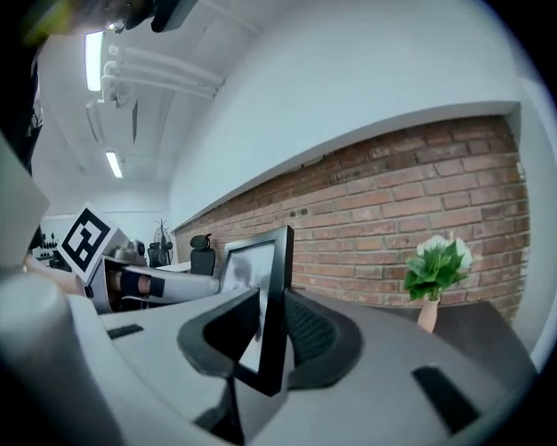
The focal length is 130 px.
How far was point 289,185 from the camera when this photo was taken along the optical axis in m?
0.75

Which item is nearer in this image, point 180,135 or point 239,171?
point 239,171

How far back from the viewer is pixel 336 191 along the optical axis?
22.79 inches

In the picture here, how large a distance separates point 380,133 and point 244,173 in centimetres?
72.2

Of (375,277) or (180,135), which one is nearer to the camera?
(375,277)

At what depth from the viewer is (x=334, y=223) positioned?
59.3cm

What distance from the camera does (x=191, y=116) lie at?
1.66 metres

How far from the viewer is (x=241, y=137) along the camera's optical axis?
80.8 centimetres

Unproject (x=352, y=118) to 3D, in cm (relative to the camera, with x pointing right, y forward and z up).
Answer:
(26.7, 38.1, 37.2)

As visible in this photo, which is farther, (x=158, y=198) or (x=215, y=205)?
(x=158, y=198)

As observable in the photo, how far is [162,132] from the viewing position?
1.75m

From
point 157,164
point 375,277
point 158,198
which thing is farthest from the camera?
point 158,198

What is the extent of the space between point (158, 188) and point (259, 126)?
4.64 m

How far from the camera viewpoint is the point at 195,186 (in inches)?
58.07

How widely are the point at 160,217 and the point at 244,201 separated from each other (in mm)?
4162

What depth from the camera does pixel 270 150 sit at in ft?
2.12

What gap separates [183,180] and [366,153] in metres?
2.49

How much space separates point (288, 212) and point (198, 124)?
1.93 m

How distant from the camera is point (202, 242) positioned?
1.30 m

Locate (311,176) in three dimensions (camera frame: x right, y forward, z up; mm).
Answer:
(169, 654, 234)

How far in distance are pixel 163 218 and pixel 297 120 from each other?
15.553ft

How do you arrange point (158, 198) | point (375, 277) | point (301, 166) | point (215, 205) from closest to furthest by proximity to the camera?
point (375, 277) < point (301, 166) < point (215, 205) < point (158, 198)

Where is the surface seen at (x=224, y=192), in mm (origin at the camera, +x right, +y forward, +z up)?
(-406, 965, 230)
